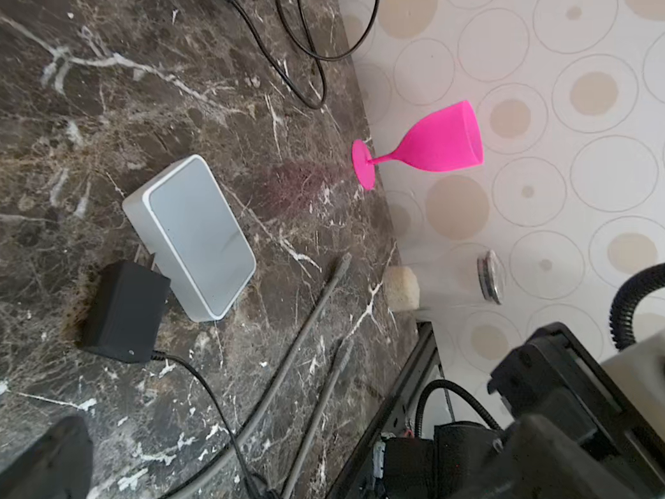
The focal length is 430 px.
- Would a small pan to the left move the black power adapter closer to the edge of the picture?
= no
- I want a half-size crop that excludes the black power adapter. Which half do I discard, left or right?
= left
